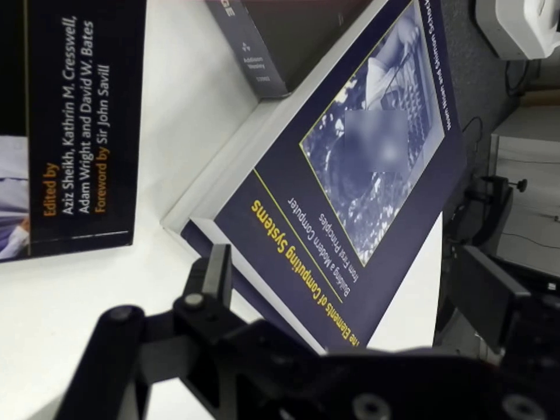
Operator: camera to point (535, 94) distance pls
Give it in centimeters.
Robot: I'd estimate 292.0 centimeters.
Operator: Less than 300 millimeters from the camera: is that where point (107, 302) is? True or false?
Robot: True
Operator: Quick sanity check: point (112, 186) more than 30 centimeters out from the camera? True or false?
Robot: False
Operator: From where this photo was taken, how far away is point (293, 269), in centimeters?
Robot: It's about 23.2 centimeters away.
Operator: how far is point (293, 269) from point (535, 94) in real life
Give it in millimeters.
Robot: Roughly 3343 millimeters.
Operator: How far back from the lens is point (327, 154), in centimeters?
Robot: Looks like 23.1 centimeters.
